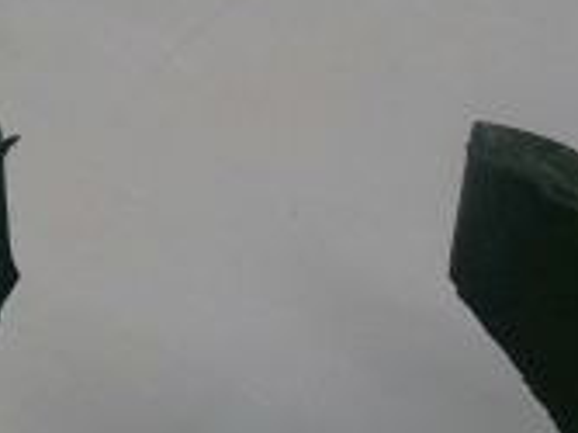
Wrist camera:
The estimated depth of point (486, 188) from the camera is 9.8 centimeters.
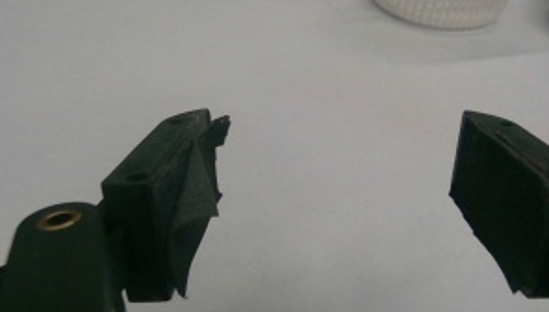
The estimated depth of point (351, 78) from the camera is 26.4 centimeters.
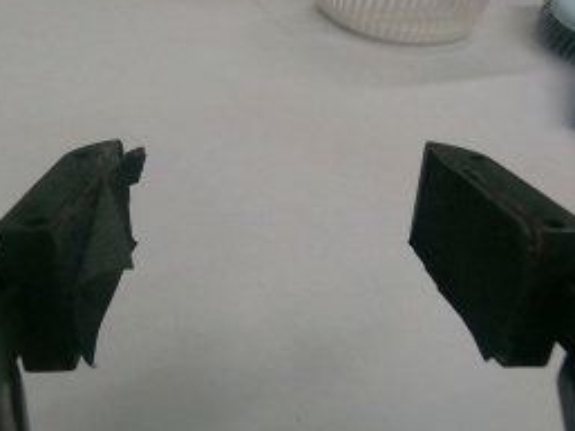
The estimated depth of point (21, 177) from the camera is 18.9 centimeters.
